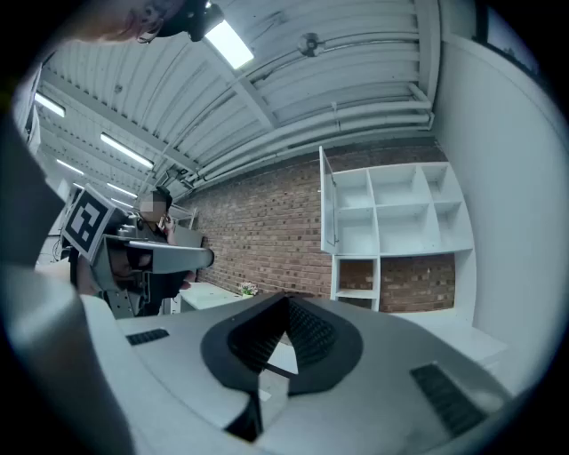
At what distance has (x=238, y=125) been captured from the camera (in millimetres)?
1598

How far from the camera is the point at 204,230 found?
217.3cm

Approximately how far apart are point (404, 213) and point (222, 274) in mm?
2116

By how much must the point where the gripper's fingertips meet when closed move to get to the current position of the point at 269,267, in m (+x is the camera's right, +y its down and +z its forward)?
(-0.156, 0.400, 1.286)

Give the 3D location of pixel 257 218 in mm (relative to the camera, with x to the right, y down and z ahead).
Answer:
(-350, -96, 1671)

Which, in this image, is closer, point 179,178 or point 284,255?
point 284,255

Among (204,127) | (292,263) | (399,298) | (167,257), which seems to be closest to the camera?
(167,257)

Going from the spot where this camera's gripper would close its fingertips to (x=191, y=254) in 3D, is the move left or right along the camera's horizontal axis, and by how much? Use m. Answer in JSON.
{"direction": "left", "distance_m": 0.103}

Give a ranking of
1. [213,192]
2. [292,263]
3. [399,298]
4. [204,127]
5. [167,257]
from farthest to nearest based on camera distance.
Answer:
[213,192] > [204,127] > [292,263] > [399,298] > [167,257]

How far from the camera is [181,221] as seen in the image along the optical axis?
8.929 ft

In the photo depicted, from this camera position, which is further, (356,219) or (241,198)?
(241,198)

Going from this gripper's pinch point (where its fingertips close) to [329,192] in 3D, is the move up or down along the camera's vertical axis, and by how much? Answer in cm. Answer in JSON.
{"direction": "up", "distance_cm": 26.2}

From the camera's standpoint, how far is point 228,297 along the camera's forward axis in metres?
1.29

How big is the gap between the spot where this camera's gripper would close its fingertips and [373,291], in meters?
1.06

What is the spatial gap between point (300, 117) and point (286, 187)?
957mm

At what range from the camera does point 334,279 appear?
804 mm

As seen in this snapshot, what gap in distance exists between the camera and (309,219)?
1.34 m

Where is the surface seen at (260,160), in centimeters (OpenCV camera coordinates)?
(-33.5, -90.8, 173.8)

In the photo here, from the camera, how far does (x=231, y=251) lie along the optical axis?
5.652 ft

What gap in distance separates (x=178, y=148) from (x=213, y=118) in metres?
1.15

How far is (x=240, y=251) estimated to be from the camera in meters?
1.65

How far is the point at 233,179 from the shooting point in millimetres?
2194

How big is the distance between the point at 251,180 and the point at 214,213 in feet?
2.87

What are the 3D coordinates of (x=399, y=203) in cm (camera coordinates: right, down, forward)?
(75.7, -14.4, 72.2)

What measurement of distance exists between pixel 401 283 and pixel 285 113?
2178 mm

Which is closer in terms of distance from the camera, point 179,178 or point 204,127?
point 204,127

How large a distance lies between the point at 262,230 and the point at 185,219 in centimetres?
227.4
